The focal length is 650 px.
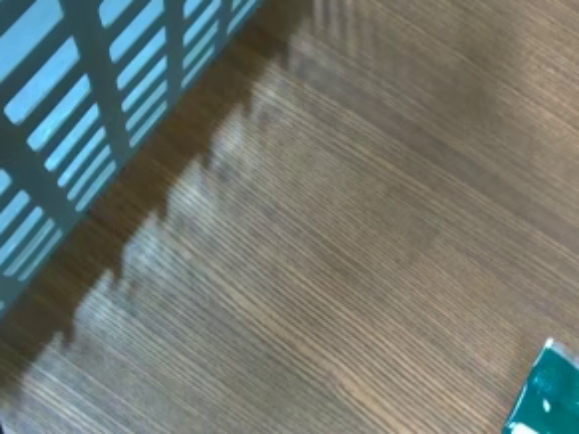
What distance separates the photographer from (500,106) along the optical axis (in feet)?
1.209

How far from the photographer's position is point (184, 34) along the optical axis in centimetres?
25.8

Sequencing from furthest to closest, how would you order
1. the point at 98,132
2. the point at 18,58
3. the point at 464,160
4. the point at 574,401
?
1. the point at 464,160
2. the point at 574,401
3. the point at 98,132
4. the point at 18,58

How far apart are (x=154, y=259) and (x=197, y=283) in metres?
0.025

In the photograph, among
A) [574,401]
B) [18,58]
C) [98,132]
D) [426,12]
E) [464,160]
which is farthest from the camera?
[426,12]

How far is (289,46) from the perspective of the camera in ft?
1.216

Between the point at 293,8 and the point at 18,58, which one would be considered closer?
the point at 18,58

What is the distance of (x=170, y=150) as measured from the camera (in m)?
0.349

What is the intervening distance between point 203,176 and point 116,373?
4.20 inches

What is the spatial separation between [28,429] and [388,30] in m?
0.282

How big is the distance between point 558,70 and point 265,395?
10.01 inches

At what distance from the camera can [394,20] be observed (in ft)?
1.247

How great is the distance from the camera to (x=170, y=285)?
329mm

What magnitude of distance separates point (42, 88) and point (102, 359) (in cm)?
17.1

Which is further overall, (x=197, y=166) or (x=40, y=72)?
(x=197, y=166)

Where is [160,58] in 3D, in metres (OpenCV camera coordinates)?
(-0.049, -0.061, 0.251)

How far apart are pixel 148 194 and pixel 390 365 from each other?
152mm

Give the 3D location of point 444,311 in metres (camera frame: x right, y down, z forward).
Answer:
(0.081, 0.049, 0.333)

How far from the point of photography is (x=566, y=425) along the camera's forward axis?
12.27 inches

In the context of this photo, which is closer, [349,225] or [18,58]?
[18,58]

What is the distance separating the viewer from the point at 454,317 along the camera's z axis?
333 millimetres

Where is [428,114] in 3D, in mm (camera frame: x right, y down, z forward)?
(80, -59, 364)

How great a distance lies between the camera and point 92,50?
195 mm
